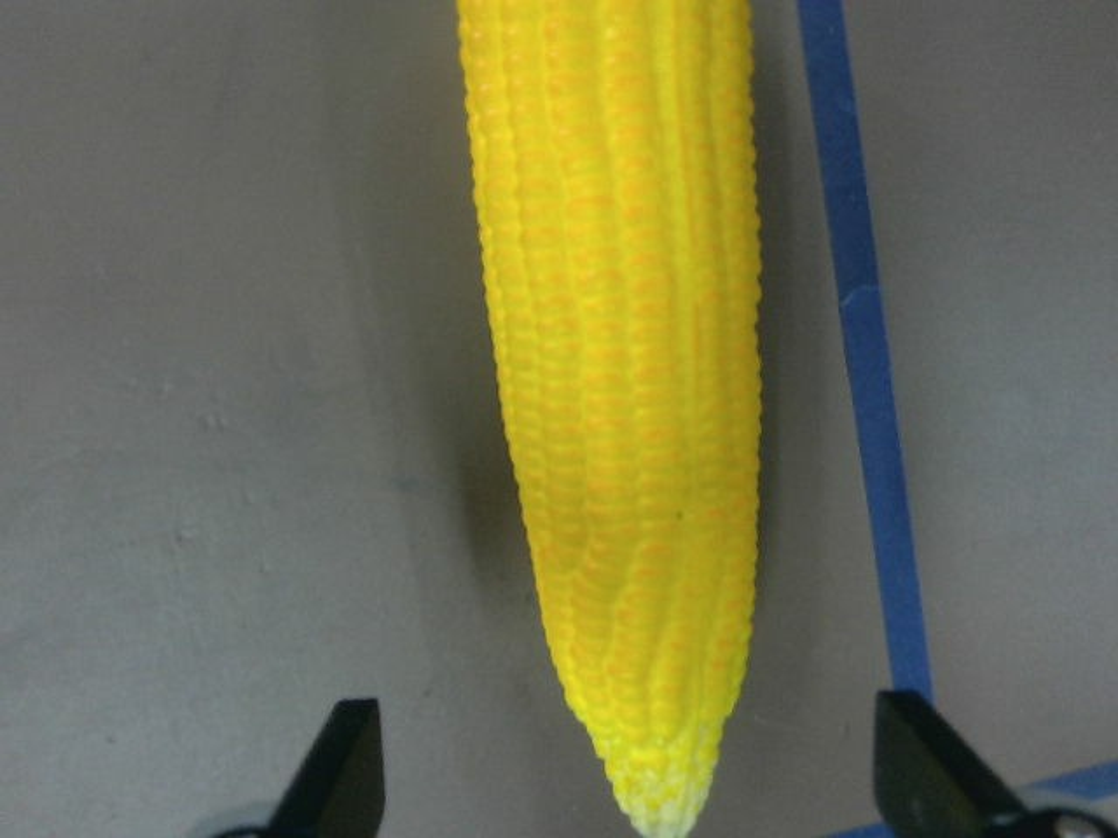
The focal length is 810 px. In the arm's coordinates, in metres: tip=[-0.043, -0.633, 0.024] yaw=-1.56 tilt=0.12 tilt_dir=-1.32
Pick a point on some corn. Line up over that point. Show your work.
Corn: pixel (612, 105)
Spot straight below the gripper: (623, 713)
Offset right in the picture ≈ -0.005 m
Offset up in the picture ≈ 0.110 m
Picture right, in the arm's axes = (cos(yaw), sin(yaw)) = (cos(-1.56), sin(-1.56)) = (0.011, -1.000)
Picture up, in the arm's axes = (-sin(yaw), cos(yaw)) = (1.000, 0.011)
Move = offset right · picture right + offset up · picture up = -0.005 · (0.011, -1.000) + 0.110 · (1.000, 0.011) = (0.110, 0.006) m
Target = tip + move = (-0.043, -0.633) + (0.110, 0.006) = (0.067, -0.627) m
Distance to move = √(0.110² + 0.006²) = 0.110 m
Already lined up (within 0.02 m)? 0.110 ≥ 0.02, so no
